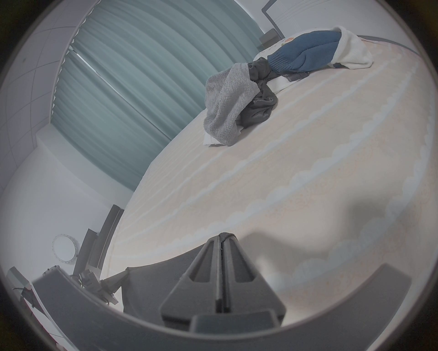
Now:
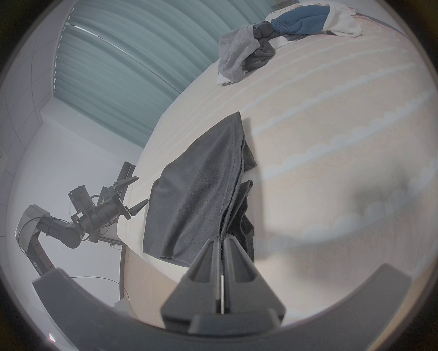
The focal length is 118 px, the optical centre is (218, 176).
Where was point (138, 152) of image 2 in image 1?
[128, 196]
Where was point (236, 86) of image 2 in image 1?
[230, 153]
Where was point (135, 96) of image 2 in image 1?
[126, 139]
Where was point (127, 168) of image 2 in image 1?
[115, 213]
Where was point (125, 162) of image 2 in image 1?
[114, 205]
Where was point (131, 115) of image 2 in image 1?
[122, 158]
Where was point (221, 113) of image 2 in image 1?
[208, 206]
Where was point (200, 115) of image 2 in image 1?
[182, 190]
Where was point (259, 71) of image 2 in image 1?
[262, 129]
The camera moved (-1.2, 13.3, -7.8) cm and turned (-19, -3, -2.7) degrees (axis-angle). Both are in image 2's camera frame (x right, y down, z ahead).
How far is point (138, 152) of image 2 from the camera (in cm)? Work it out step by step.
Match in image 1: (128, 196)
Lens distortion: too large to triangulate
Estimated depth ≈ 226.2 cm
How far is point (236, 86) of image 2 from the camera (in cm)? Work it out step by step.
Match in image 1: (230, 153)
Lens distortion: too large to triangulate
Estimated depth ≈ 27.8 cm
